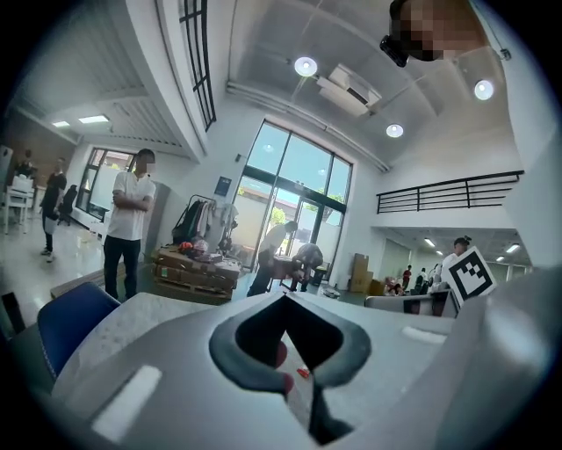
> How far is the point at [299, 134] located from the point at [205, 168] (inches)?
113.3in
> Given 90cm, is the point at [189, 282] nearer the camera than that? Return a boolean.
false
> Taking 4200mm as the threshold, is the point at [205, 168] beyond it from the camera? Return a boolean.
false
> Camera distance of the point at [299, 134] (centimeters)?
355.5cm
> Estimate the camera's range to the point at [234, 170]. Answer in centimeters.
287.2cm
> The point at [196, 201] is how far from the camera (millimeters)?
2333mm
